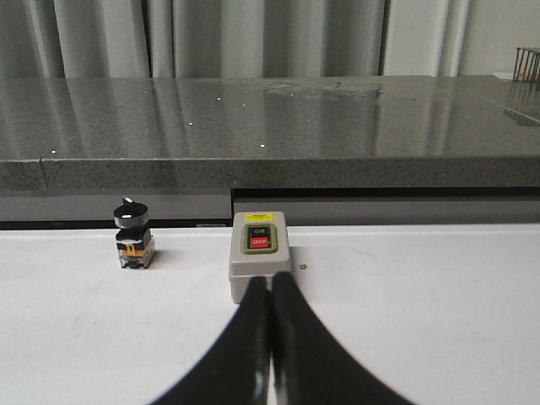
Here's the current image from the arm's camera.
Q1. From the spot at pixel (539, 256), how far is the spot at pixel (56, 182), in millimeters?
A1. 582 mm.

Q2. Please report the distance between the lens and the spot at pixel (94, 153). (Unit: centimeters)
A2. 52.5 cm.

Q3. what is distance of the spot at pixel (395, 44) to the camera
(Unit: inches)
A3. 41.7 in.

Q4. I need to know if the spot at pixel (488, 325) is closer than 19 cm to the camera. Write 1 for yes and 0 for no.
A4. 0

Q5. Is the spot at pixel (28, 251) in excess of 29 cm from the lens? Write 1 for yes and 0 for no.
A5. 1

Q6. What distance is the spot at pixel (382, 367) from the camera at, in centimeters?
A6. 33.7 cm.

